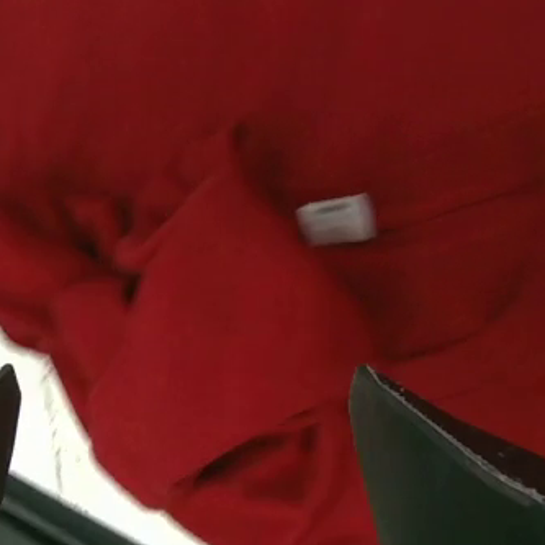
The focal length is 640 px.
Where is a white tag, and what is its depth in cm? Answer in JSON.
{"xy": [333, 221], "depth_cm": 26.9}
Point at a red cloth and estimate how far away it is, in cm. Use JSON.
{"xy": [493, 69], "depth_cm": 24.5}
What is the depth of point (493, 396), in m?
0.246
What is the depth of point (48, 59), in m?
0.355
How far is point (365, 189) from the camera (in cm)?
26.9
